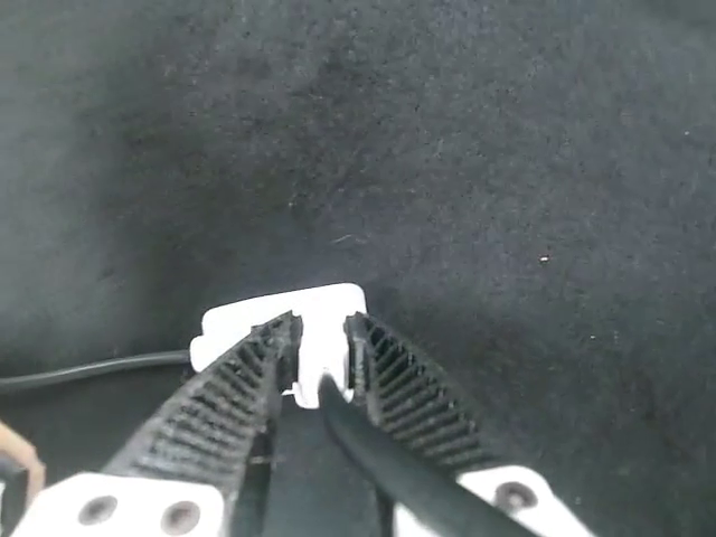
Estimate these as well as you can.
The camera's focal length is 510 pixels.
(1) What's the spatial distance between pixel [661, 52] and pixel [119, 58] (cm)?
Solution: About 17.9 centimetres.
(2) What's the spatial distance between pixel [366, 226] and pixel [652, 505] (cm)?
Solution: About 12.3 centimetres.
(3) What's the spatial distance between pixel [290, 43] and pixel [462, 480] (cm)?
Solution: About 14.7 centimetres.
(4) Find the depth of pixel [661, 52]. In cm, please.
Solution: About 15.9 centimetres.
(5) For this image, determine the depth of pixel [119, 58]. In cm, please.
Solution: About 17.9 centimetres.
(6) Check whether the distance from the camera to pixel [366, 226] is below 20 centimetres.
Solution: Yes.
